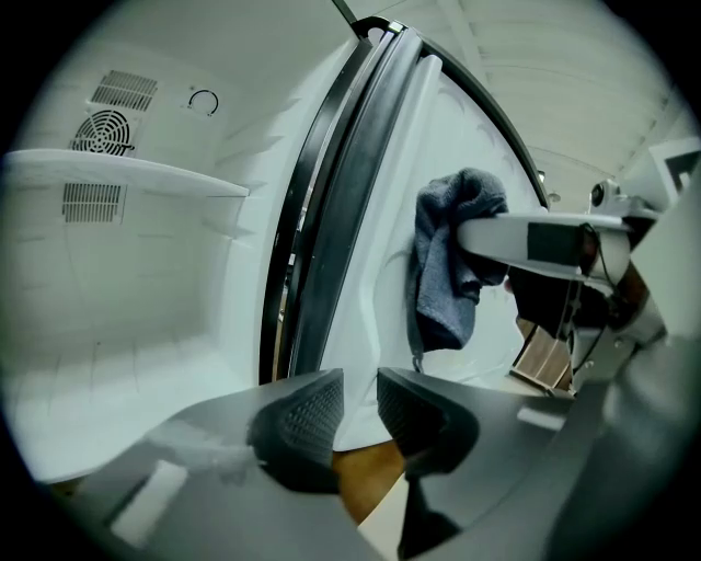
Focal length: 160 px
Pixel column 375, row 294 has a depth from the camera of 5.5 inches.
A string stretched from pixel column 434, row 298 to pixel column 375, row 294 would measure 2.0 inches.
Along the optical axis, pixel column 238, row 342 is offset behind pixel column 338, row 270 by 1.5 inches.
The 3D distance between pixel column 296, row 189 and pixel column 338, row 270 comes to 3.0 inches.
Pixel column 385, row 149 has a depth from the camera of 3.6 inches.
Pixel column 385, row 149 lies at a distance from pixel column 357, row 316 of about 4.4 inches.
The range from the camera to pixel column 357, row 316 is 4.2 inches.
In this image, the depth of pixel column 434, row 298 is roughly 4.0 inches.
